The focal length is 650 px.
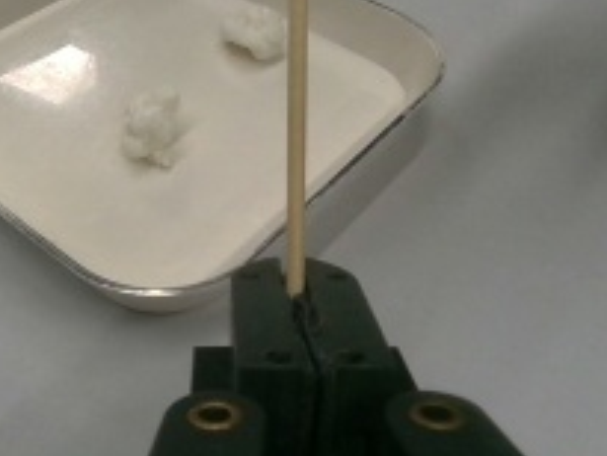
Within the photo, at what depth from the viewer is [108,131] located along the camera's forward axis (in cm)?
20.2

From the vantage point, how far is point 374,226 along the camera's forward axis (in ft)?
0.633

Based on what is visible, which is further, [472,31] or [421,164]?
[472,31]

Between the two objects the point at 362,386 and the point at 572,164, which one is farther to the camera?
the point at 572,164

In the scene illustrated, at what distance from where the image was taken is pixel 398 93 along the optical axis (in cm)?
23.3

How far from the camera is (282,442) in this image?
0.077 m

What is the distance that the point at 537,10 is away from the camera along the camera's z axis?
286 millimetres

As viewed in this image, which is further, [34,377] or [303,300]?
[34,377]

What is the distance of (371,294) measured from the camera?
17.6 cm

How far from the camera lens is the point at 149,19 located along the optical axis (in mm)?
245

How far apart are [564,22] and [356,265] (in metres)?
0.164

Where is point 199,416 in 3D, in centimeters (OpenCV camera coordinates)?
(-1.2, 2.1, 7.0)

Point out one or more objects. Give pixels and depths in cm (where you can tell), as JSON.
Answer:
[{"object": "glossy square white tray", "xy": [39, 238], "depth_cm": 15.2}, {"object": "thin wooden skewer", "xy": [297, 99]}]

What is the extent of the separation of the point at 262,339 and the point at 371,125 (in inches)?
5.81

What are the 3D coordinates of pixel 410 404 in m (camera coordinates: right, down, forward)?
(0.012, 0.020, 0.073)

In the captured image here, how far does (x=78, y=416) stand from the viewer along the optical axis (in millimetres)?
141

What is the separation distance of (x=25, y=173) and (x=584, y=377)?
164mm
